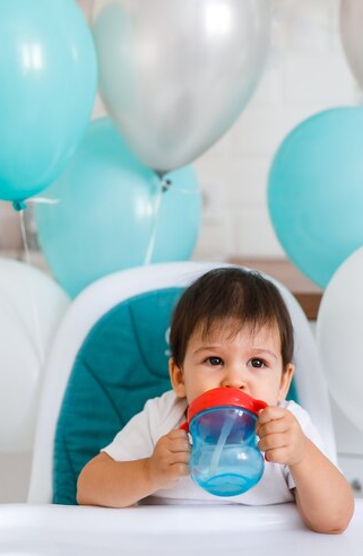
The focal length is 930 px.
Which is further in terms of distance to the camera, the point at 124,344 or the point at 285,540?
the point at 124,344

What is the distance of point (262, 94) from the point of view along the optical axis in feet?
11.3

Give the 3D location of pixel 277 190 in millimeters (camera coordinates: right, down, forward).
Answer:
(157, -143, 1518)

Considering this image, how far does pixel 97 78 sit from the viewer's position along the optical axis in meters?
1.46

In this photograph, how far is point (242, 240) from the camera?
3538mm

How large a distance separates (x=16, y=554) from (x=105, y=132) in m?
0.85

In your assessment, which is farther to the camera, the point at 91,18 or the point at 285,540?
the point at 91,18

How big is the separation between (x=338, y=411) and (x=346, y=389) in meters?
0.42

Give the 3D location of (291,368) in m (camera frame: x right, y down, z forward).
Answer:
(0.14, 0.12, 1.17)

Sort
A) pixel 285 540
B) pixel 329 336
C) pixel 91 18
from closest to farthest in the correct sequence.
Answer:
1. pixel 285 540
2. pixel 329 336
3. pixel 91 18

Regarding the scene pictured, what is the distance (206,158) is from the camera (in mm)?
3510

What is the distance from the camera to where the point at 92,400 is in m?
1.33

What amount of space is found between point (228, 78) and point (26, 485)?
2.74 feet

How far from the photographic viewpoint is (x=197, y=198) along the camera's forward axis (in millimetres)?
1680

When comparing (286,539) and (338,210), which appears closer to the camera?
(286,539)

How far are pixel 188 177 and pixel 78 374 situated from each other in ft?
1.60

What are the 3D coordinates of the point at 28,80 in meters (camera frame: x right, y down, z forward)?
(-0.21, -0.27, 1.26)

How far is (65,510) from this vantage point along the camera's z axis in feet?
3.48

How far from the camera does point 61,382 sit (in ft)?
4.36

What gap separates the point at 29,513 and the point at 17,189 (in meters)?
0.50

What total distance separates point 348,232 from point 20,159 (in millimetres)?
507

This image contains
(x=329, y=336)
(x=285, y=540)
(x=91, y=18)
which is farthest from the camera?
(x=91, y=18)

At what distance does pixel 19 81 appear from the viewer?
49.4 inches
